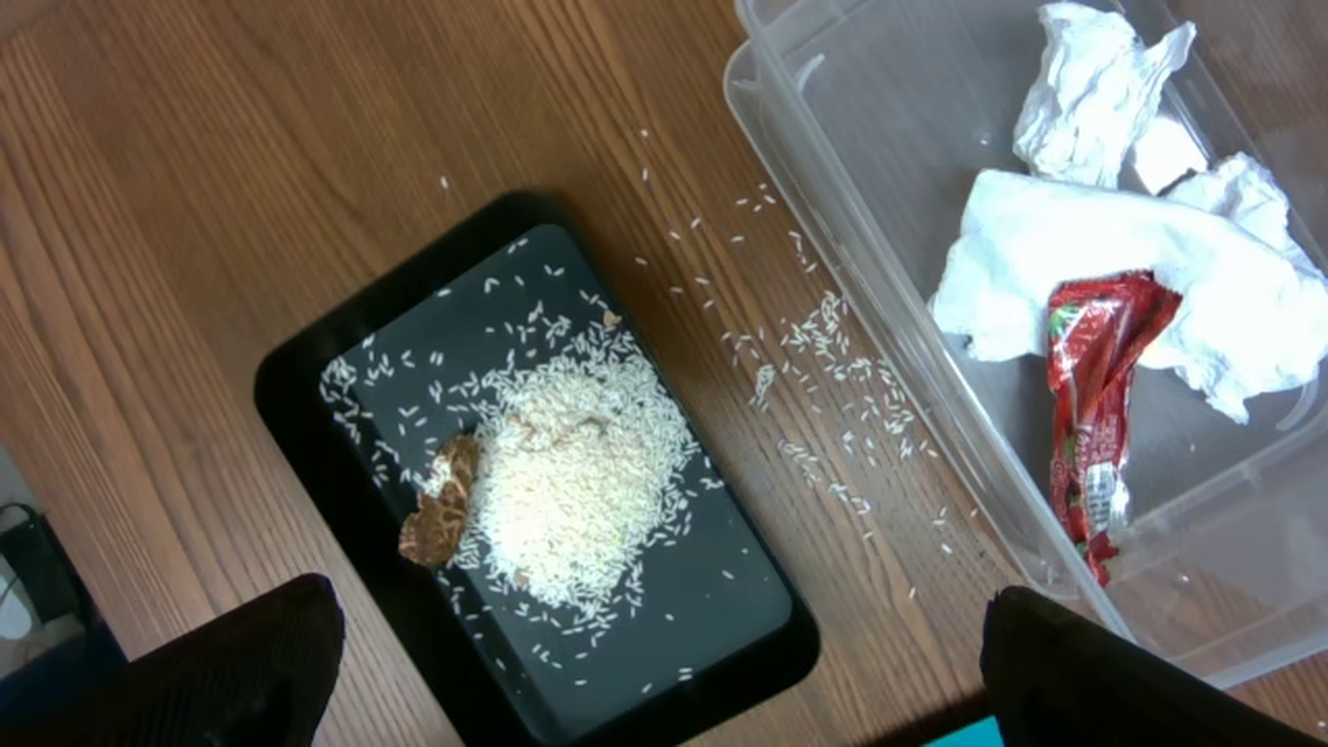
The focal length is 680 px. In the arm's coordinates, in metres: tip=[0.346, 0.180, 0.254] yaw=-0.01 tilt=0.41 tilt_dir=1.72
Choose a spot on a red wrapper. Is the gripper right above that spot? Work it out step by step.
Red wrapper: pixel (1113, 312)
Going straight down, the gripper lands at: (698, 413)
Error right in the picture ≈ 0.184 m
Error up in the picture ≈ 0.053 m
Picture right, in the arm's axes = (cos(yaw), sin(yaw)) = (cos(-0.01), sin(-0.01)) = (1.000, -0.010)
Picture up, in the arm's axes = (-sin(yaw), cos(yaw)) = (0.010, 1.000)
Move = error right × picture right + error up × picture up = 0.184 × (1.000, -0.010) + 0.053 × (0.010, 1.000) = (0.185, 0.051) m
Target = tip + move = (0.346, 0.180) + (0.185, 0.051) = (0.531, 0.231) m
Length of the move = √(0.185² + 0.051²) = 0.192 m
Lined up (within 0.02 m)? 0.192 ≥ 0.02, so no
